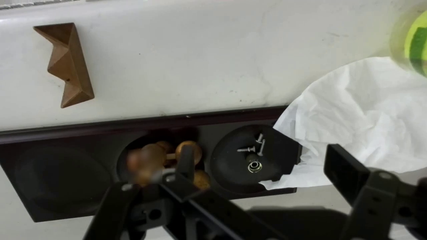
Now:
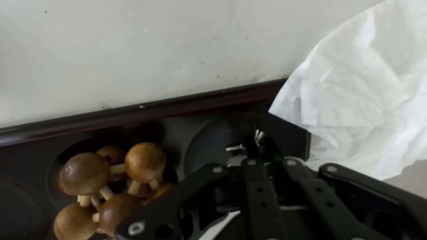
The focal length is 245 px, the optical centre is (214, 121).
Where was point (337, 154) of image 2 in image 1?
[317, 161]
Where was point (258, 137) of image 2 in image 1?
[264, 144]
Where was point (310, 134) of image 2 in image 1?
[301, 145]
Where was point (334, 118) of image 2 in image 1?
[316, 136]
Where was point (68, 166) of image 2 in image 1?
[144, 151]
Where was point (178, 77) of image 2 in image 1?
[213, 99]
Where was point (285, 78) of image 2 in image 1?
[286, 105]
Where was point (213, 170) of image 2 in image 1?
on the gripper
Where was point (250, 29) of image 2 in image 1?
[265, 72]
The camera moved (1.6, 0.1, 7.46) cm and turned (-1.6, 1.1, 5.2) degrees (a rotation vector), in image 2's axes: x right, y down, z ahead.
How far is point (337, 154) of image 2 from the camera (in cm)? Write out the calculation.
In image 1: (317, 161)
Lens distortion: small
Without the rotation = (317, 161) rotated by (1.6, -1.1, -5.2) degrees = (314, 145)
Parallax in x = 314 - 337 = -23 px
Pixels from centre = 314 - 214 = 100 px
Depth = (focal length · move right - pixels from centre · move ahead) / parallax = (245 · 1.6 - 100 · 7.46) / (-23) = (392 - 746) / (-23) = -354 / (-23) = 15.4 cm
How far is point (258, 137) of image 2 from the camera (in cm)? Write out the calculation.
In image 1: (264, 144)
Lens distortion: small
Without the rotation = (264, 144) rotated by (1.6, -1.1, -5.2) degrees = (261, 133)
Parallax in y = 133 - 137 = -4 px, too small to triangulate
Estimated depth ≈ 17.7 cm
